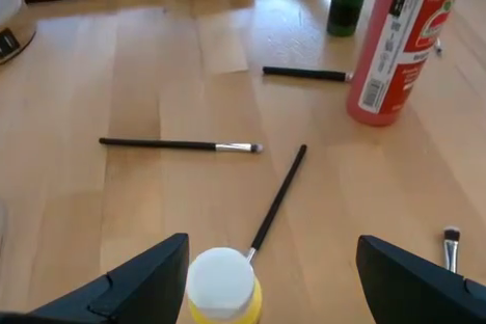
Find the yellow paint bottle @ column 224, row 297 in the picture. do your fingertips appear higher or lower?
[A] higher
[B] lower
A
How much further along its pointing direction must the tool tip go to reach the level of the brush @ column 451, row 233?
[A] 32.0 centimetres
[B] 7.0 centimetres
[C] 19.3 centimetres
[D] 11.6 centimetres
D
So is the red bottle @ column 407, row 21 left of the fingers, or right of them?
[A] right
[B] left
A
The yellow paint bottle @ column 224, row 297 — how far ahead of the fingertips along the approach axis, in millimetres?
8 millimetres
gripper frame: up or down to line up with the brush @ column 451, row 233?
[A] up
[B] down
B
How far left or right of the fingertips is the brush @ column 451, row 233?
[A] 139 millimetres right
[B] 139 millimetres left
A
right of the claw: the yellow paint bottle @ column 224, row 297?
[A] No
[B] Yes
A
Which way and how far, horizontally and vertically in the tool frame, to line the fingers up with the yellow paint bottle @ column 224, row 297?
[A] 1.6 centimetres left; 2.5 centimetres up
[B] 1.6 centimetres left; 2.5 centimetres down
B
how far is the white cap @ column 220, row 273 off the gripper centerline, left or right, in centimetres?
1.8 centimetres left
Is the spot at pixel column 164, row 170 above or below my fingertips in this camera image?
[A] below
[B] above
B
